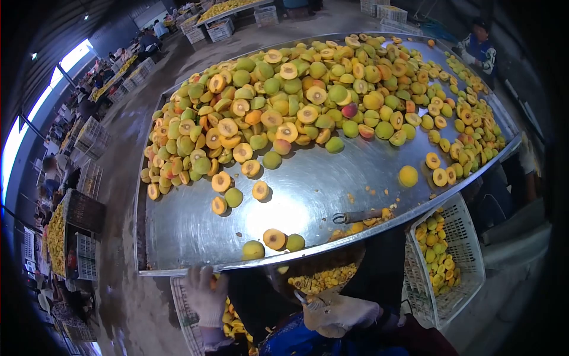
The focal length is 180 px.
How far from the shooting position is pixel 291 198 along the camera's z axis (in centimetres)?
54.7

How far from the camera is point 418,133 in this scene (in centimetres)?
54.3

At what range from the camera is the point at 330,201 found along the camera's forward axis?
0.52 metres

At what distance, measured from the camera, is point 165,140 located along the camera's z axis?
2.086ft

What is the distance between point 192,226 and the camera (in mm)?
573

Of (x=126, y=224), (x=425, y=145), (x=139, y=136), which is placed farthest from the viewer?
(x=139, y=136)

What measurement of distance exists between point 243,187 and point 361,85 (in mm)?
556

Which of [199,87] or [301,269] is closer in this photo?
[199,87]

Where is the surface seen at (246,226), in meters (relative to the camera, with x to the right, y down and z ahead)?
(-0.099, 0.152, 0.538)

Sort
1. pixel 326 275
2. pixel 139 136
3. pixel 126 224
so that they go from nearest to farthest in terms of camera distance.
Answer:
pixel 326 275
pixel 126 224
pixel 139 136

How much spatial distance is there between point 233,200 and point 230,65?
58.5 centimetres

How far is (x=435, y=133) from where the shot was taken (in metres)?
0.49

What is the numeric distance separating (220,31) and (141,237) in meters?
3.10

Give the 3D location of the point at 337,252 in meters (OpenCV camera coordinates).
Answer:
(0.249, 0.326, 0.703)

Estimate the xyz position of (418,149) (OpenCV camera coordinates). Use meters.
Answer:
(0.506, -0.098, 0.510)

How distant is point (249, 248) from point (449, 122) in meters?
0.95

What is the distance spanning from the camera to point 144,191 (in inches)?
26.85

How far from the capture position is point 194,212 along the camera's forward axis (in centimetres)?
59.2

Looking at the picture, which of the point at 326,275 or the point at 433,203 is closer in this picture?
the point at 433,203

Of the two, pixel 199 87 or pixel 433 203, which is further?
pixel 199 87

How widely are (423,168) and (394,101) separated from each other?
10.87 inches

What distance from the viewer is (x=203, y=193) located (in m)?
0.62

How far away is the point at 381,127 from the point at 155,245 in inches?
38.18
